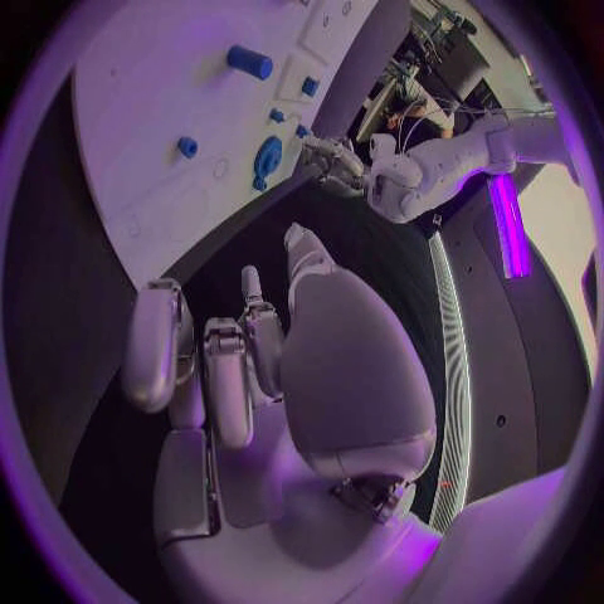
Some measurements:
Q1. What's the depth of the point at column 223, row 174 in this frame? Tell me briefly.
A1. The camera sees the point at column 223, row 174 at a depth of 188 millimetres.

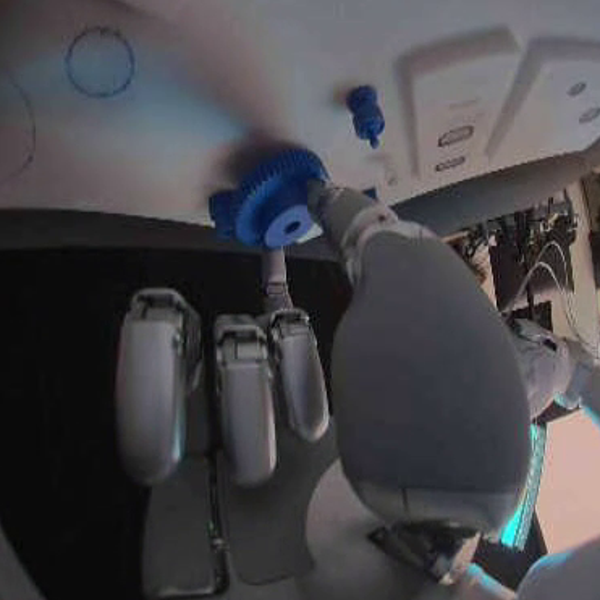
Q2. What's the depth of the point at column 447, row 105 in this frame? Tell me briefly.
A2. The camera sees the point at column 447, row 105 at a depth of 84 millimetres.

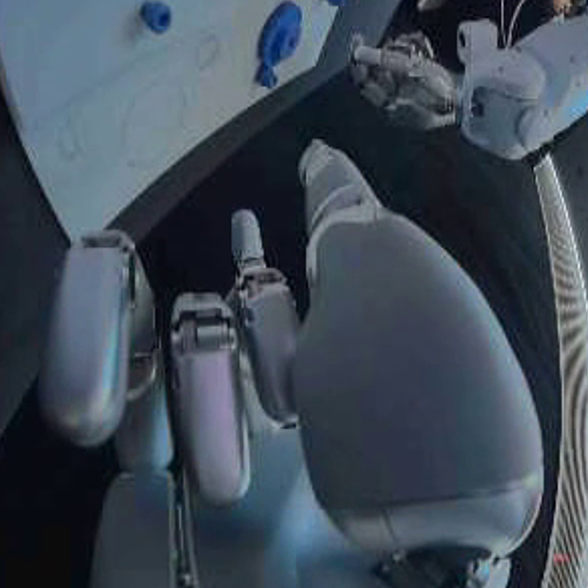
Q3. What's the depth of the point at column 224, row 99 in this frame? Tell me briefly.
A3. The camera sees the point at column 224, row 99 at a depth of 246 millimetres.

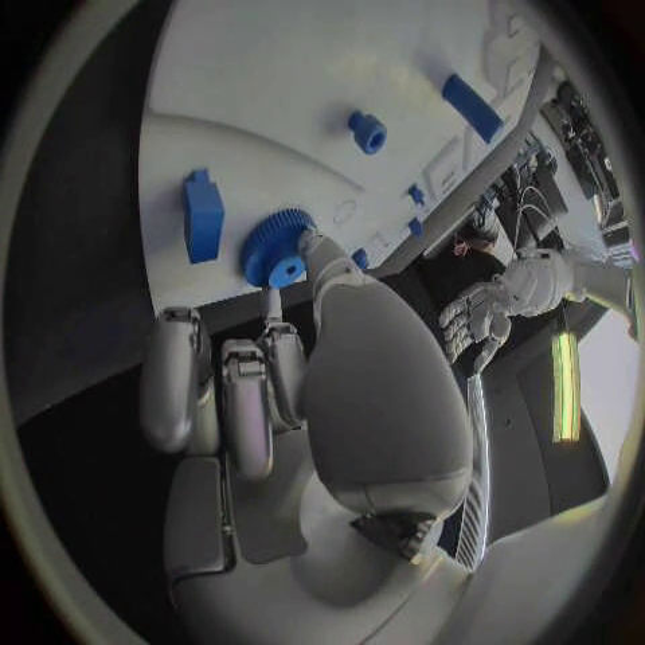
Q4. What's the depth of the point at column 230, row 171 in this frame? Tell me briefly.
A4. The camera sees the point at column 230, row 171 at a depth of 68 millimetres.

